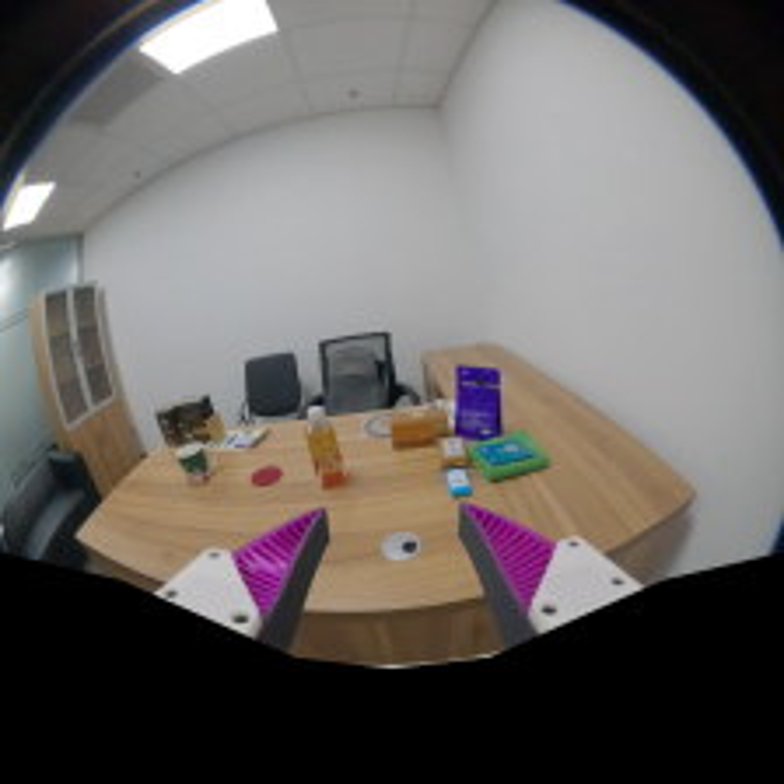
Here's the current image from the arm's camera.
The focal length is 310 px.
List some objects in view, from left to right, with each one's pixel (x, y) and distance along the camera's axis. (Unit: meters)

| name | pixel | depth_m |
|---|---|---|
| green paper cup | [194, 460] | 0.676 |
| red round coaster | [267, 477] | 0.716 |
| black office chair | [274, 390] | 1.841 |
| orange drink bottle | [320, 435] | 0.639 |
| black office chair | [358, 372] | 1.569 |
| brown box | [411, 428] | 0.772 |
| brown box | [453, 449] | 0.698 |
| blue small box | [456, 481] | 0.601 |
| purple pouch | [477, 390] | 0.741 |
| blue packet | [512, 449] | 0.659 |
| green plastic package | [540, 460] | 0.615 |

